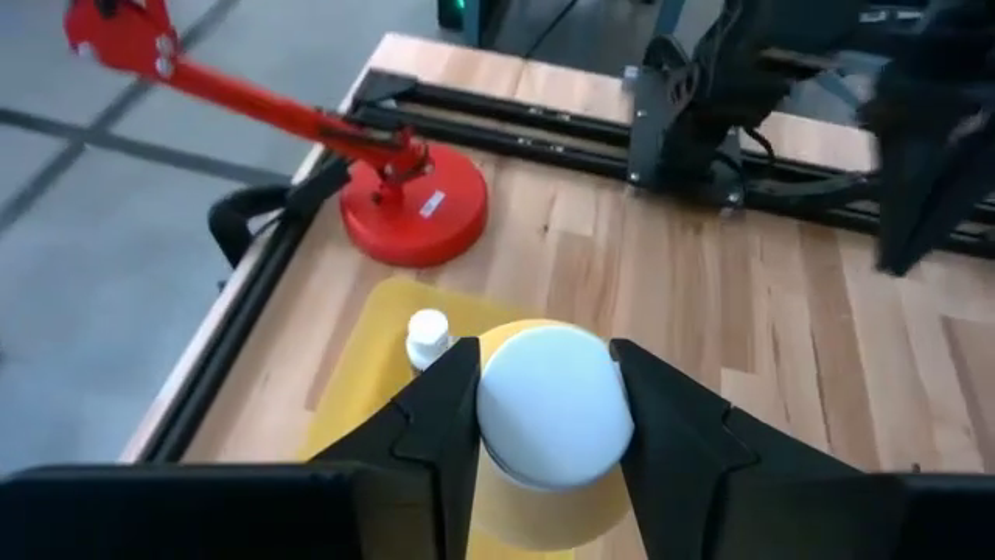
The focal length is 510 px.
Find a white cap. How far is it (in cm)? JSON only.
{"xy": [554, 419], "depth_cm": 8.2}
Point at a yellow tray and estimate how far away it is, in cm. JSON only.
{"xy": [370, 374], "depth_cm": 41.8}
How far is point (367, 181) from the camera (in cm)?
49.7
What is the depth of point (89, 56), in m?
0.283
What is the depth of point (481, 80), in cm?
63.8
